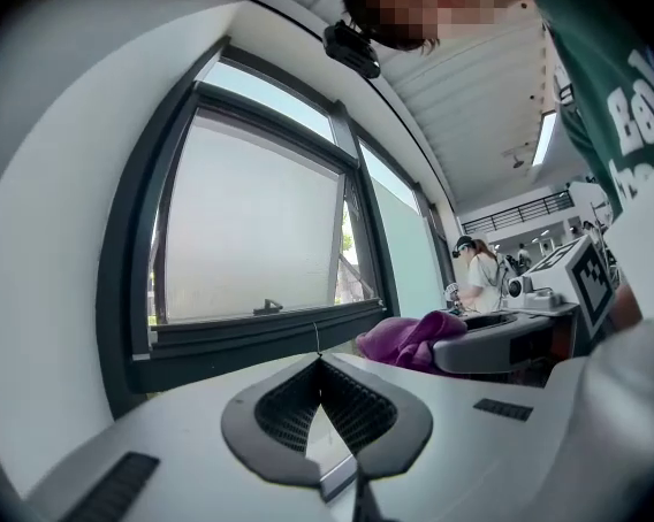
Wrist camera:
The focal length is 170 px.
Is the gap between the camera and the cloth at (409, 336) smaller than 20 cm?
yes
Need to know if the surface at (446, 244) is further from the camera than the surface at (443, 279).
yes
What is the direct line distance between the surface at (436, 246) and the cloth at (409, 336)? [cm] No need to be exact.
~235 cm
